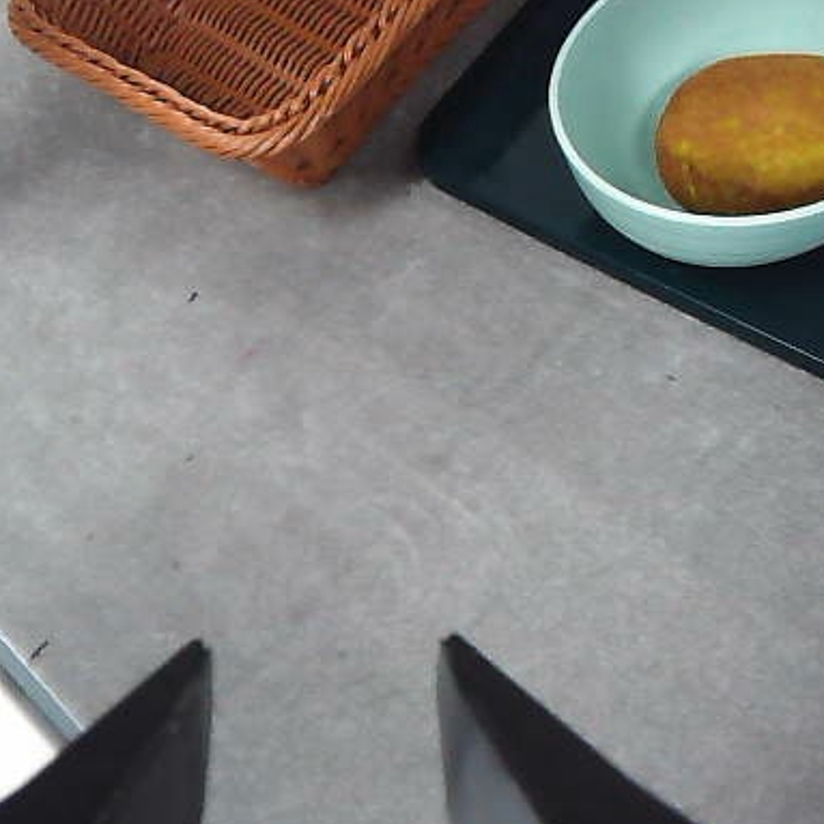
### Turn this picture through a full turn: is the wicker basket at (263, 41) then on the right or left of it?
left

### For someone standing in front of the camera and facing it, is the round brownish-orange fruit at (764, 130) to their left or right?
left

